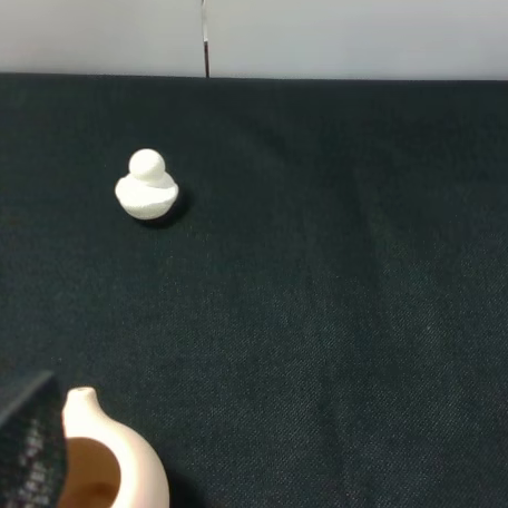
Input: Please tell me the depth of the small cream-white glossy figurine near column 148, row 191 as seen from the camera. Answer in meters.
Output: 0.509
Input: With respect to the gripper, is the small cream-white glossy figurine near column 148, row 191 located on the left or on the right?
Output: left
